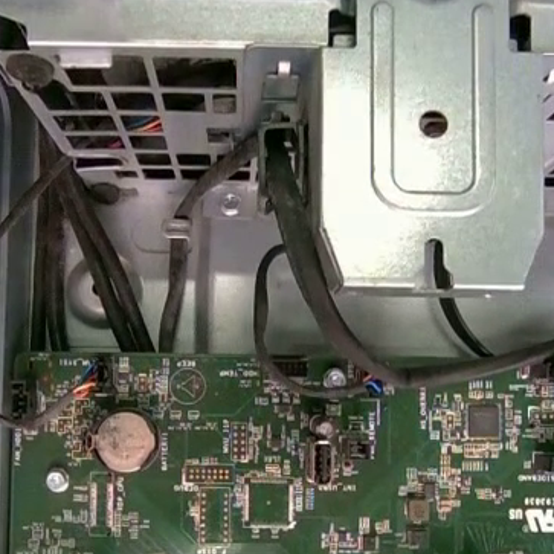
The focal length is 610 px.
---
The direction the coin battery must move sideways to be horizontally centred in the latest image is right.
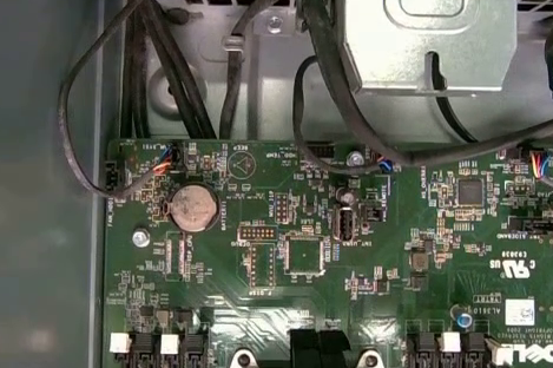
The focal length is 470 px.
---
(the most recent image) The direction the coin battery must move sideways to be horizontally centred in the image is right.
